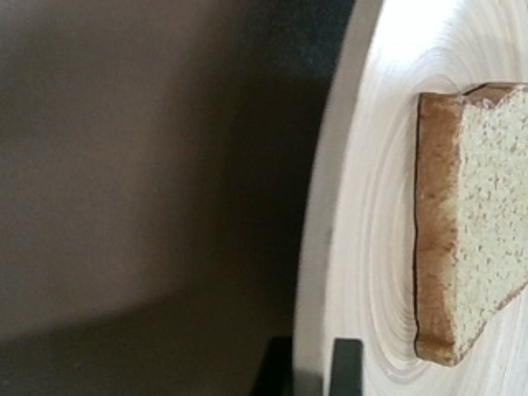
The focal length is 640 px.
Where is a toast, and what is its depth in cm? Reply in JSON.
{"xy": [492, 212], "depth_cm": 28.5}
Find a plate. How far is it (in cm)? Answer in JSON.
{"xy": [469, 4], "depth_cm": 27.1}
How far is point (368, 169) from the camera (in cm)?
21.9
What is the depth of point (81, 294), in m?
0.163
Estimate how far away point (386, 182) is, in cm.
23.4
